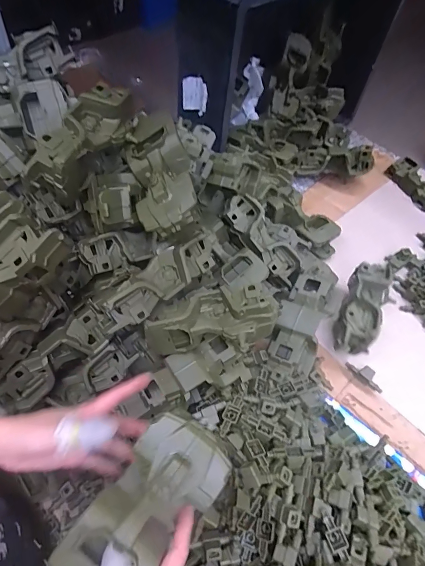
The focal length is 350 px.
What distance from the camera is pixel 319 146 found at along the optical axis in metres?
0.93

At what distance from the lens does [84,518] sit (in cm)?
26.7

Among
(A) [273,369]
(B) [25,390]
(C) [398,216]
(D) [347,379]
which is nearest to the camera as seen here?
(B) [25,390]

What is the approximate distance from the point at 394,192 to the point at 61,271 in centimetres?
81.7

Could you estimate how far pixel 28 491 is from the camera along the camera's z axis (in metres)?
0.41

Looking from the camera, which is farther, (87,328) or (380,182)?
(380,182)

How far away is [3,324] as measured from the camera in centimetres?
40.8

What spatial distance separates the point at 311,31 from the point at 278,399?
0.86 m

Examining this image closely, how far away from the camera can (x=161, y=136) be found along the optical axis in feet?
1.57

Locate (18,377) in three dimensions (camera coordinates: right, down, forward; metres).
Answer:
(-0.258, 0.127, 0.432)

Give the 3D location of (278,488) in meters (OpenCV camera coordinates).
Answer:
(0.083, 0.265, 0.434)

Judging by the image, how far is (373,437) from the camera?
1.832ft

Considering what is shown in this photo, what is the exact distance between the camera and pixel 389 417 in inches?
23.18

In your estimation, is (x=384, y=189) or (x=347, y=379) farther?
(x=384, y=189)

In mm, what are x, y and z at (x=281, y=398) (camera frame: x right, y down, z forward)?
(100, 173, 515)

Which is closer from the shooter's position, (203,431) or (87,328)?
(203,431)

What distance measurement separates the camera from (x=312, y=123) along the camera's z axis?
3.034 feet

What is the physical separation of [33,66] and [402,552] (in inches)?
32.36

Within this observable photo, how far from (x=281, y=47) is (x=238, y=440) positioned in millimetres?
918

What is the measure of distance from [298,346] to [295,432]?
0.444 ft

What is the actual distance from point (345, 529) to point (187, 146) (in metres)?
0.56

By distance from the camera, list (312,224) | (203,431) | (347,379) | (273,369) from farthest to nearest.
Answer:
(312,224), (347,379), (273,369), (203,431)

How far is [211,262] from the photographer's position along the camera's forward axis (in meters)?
0.50
